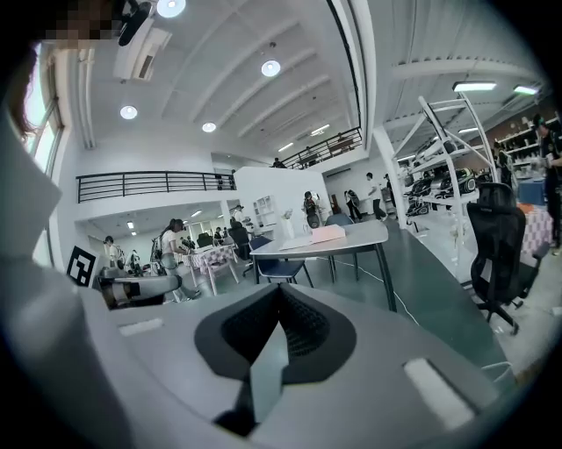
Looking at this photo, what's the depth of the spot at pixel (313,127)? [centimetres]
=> 712.1 centimetres
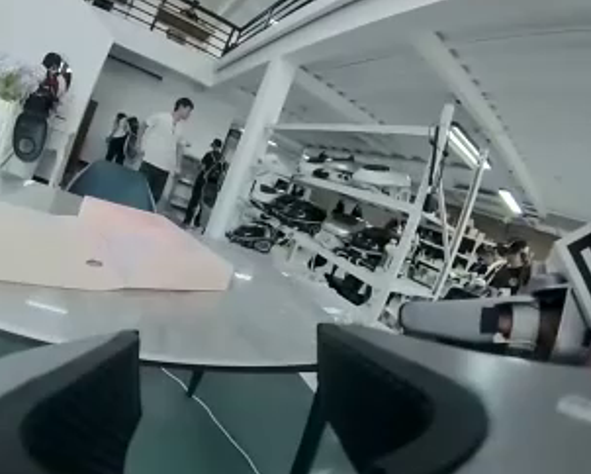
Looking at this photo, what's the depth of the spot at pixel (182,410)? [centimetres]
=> 110.8 centimetres
